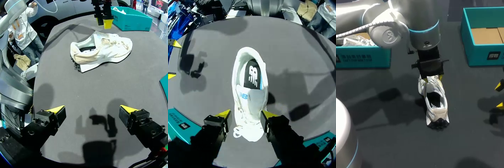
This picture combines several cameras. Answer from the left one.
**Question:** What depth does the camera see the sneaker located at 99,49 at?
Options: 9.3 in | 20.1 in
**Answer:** 9.3 in

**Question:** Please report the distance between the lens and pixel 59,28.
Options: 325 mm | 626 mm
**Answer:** 626 mm

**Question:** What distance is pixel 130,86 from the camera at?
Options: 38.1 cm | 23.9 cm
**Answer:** 23.9 cm

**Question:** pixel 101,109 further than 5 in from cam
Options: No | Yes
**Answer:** Yes

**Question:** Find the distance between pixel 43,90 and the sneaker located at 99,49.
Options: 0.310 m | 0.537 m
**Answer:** 0.310 m

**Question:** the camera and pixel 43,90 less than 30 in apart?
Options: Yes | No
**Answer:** Yes

